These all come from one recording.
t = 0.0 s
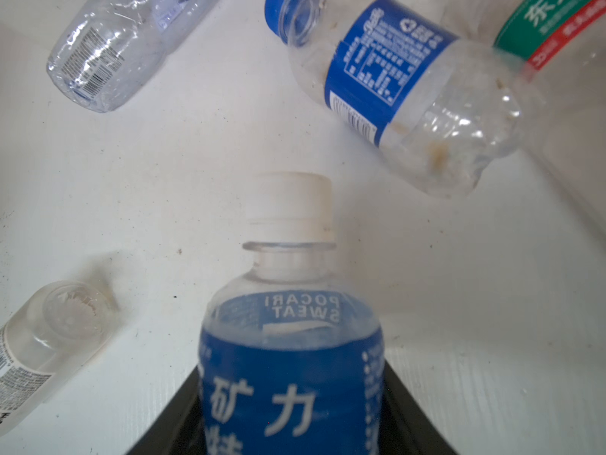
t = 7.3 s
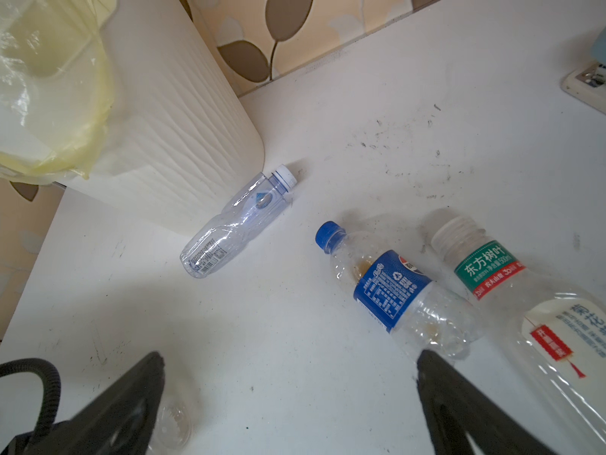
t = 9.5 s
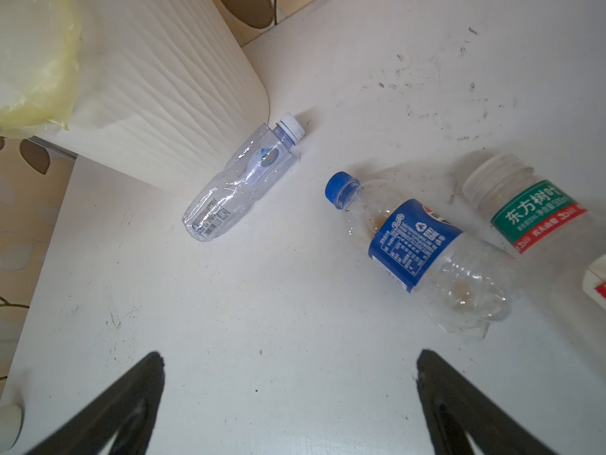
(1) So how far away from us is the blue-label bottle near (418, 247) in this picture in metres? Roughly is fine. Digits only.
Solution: 0.18
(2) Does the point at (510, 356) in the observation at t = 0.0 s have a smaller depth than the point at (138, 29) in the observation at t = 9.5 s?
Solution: yes
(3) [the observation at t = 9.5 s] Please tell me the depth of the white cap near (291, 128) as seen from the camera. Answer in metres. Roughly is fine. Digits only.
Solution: 0.29
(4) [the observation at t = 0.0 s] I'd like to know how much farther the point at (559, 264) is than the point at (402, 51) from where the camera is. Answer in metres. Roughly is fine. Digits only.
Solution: 0.03
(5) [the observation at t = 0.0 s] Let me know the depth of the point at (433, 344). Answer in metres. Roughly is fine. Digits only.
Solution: 0.15
